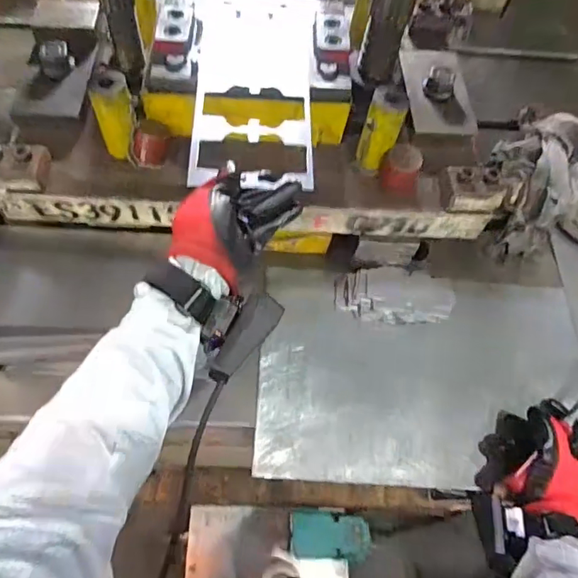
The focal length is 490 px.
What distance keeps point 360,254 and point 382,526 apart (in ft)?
3.272

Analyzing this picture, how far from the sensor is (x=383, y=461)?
0.573 metres

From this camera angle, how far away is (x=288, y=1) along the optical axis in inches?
23.03

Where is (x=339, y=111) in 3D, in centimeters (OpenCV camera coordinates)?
(6.0, -21.2, 57.1)

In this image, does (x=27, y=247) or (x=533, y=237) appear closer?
(x=27, y=247)

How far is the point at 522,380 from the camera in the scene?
64.5cm

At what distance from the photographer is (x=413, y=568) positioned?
1.363 metres

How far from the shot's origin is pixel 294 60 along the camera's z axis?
1.764 feet

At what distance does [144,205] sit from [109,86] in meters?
0.134

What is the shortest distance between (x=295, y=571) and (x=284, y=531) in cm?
8.6

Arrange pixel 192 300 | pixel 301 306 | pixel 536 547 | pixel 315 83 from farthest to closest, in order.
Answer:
1. pixel 301 306
2. pixel 315 83
3. pixel 536 547
4. pixel 192 300

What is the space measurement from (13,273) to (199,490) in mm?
881

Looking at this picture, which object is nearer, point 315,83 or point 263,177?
point 263,177

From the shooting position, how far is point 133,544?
3.952ft

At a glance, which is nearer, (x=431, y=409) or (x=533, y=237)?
(x=431, y=409)

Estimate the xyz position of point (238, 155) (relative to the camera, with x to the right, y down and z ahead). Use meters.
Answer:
(-0.055, -0.146, 0.521)

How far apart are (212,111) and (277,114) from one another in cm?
6.8

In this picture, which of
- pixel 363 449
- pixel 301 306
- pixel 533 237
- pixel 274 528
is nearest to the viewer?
pixel 363 449

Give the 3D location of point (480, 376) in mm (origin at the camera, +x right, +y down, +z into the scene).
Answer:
(242, 109, 642)

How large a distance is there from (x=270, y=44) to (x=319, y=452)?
47.0 cm

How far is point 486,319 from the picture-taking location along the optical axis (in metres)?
0.663

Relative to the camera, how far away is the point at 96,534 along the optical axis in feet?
0.955

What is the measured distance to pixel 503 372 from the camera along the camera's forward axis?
646mm
